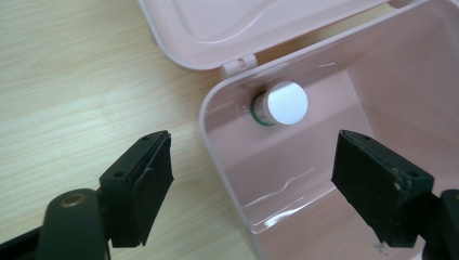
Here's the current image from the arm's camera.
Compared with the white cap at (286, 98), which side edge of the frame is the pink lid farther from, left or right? Right
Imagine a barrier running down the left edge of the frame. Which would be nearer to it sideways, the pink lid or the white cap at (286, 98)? The pink lid
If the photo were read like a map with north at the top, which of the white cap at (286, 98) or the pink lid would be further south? The white cap
